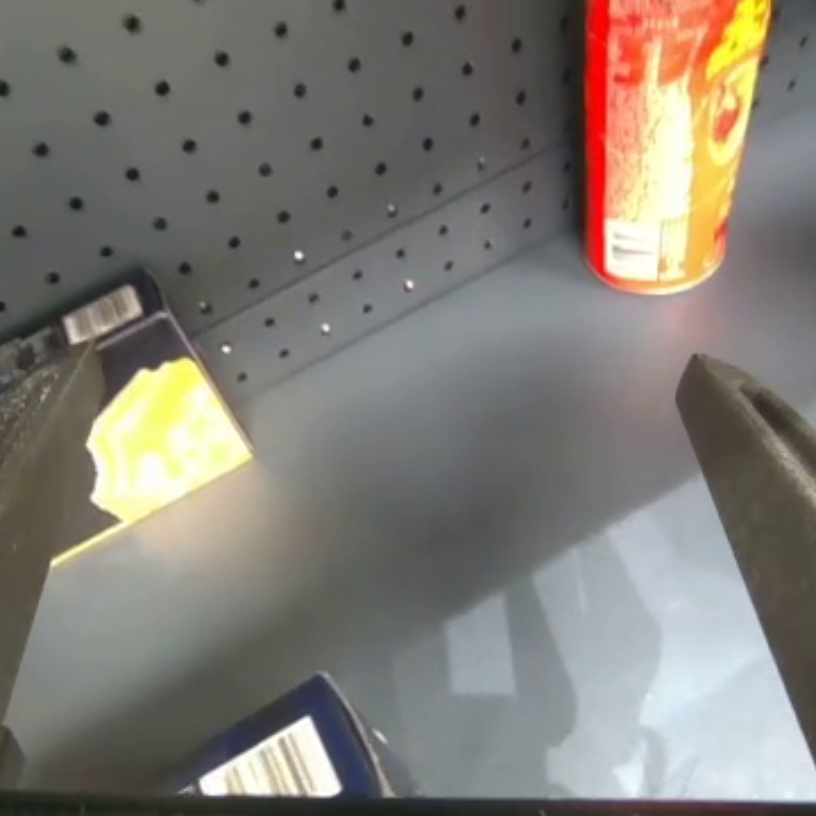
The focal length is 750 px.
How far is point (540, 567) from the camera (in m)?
0.306
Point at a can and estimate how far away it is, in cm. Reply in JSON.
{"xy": [676, 48], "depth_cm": 27.7}
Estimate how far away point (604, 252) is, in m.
0.368
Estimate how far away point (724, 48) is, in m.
0.286
